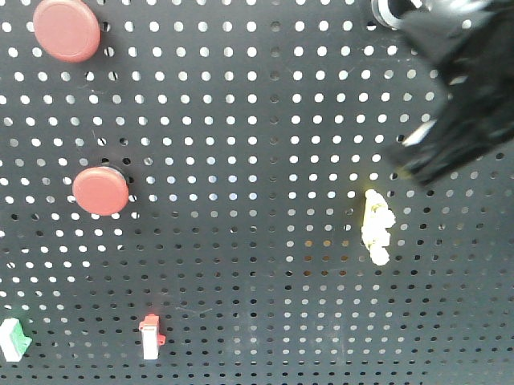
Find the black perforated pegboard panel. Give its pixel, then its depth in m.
(181, 201), 0.315 m
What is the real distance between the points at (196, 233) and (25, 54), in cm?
17.6
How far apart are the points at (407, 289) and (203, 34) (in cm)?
27.7
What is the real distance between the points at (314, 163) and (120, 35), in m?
0.163
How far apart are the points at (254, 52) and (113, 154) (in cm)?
12.8
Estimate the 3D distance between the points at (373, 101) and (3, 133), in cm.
26.8
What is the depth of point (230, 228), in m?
0.328
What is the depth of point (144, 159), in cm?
29.8
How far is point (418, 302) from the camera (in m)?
0.367
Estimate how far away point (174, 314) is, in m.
0.368
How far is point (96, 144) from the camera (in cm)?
29.3
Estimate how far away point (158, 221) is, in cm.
32.2
